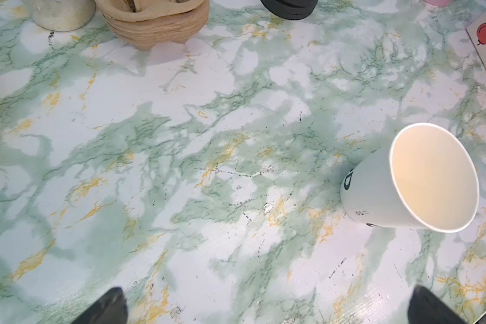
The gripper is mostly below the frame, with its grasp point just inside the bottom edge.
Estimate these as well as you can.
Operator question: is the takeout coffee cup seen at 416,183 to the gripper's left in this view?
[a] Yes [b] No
[b]
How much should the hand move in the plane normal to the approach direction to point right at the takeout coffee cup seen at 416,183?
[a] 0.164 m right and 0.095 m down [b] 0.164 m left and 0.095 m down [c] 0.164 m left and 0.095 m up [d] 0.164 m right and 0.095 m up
[a]
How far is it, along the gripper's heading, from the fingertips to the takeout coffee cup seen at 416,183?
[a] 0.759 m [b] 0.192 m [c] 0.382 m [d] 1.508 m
[b]
